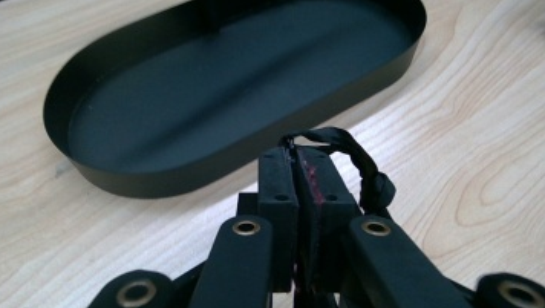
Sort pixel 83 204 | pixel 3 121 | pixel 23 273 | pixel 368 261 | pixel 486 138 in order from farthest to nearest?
pixel 3 121 > pixel 486 138 > pixel 83 204 > pixel 23 273 > pixel 368 261

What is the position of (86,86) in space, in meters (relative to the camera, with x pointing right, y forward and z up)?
(-0.149, 0.258, 0.054)

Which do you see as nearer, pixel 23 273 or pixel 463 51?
pixel 23 273

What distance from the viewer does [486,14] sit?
30.8 centimetres

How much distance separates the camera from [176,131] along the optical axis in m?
0.234

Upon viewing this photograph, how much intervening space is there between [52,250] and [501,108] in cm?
30.9

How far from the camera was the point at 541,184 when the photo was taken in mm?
205

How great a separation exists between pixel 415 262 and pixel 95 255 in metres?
0.182

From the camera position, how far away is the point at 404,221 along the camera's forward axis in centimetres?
19.3

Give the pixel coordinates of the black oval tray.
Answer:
[241, 71]

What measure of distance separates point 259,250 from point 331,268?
2.5cm

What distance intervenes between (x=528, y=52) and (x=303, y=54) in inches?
7.10

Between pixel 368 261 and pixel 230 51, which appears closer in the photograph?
pixel 368 261

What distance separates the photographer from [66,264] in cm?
18.2

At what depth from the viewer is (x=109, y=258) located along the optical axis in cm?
18.4

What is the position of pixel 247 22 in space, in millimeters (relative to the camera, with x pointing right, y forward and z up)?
(-24, 309, 123)

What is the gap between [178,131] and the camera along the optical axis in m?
0.234

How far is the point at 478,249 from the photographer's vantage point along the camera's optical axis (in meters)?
0.183
